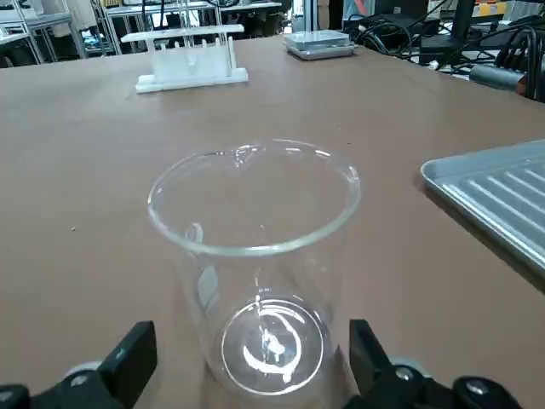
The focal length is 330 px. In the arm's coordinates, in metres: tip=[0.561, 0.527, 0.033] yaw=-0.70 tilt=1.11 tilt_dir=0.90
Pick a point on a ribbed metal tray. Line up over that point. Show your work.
Ribbed metal tray: at (496, 185)
Where the gripper would land: (260, 356)
Gap right in the picture ≈ 0.203 m
Gap up in the picture ≈ 0.149 m
Picture right, in the arm's axes = (cos(yaw), sin(yaw)) = (cos(-0.70), sin(-0.70)) = (0.765, -0.644)
Picture up, in the arm's axes = (-sin(yaw), cos(yaw)) = (0.644, 0.765)
Move = gap right · picture right + gap up · picture up = 0.203 · (0.765, -0.644) + 0.149 · (0.644, 0.765) = (0.251, -0.017) m
Target = tip + move = (0.561, 0.527) + (0.251, -0.017) = (0.812, 0.510) m
Length of the move = √(0.251² + (-0.017)²) = 0.252 m
Lined up before the move (within 0.02 m)? 0.252 ≥ 0.02, so no
